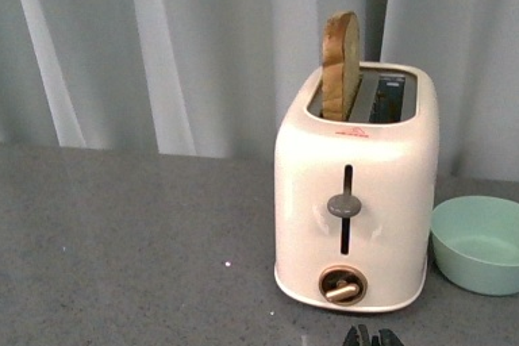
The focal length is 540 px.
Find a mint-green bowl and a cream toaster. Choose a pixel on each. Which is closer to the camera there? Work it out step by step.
Mint-green bowl: at (495, 245), depth ≈ 55.7 cm
Cream toaster: at (353, 179), depth ≈ 38.7 cm
Compare the depths: 38.7 < 55.7
Answer: cream toaster
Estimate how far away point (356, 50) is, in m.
0.50
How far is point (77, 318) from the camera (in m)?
0.47
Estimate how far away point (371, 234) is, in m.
0.41
